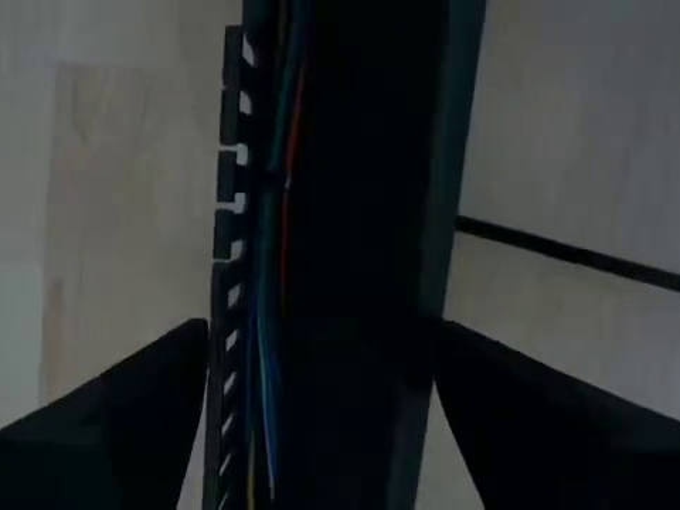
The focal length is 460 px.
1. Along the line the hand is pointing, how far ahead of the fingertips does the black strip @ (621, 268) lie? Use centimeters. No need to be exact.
The forward distance from the fingertips along the gripper's pointing direction to the black strip @ (621, 268) is 4 centimeters.
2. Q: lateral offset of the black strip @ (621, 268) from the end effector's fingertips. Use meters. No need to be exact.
Seen from the wrist camera, the black strip @ (621, 268) is offset from the fingertips by 0.10 meters right.
